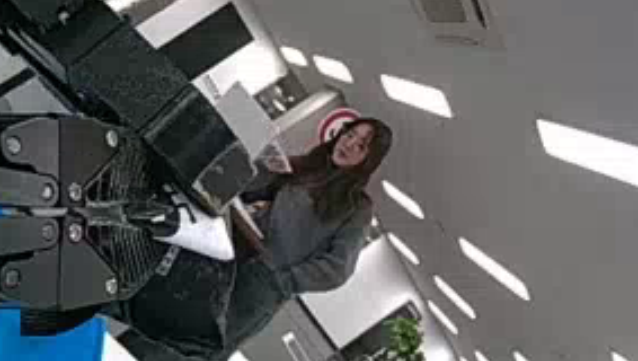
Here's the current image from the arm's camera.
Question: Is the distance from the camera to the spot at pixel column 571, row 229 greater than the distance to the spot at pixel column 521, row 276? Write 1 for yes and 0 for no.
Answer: 0

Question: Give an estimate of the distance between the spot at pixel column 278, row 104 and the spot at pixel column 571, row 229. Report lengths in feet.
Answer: 16.5 feet

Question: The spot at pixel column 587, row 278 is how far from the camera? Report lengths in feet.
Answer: 11.8 feet

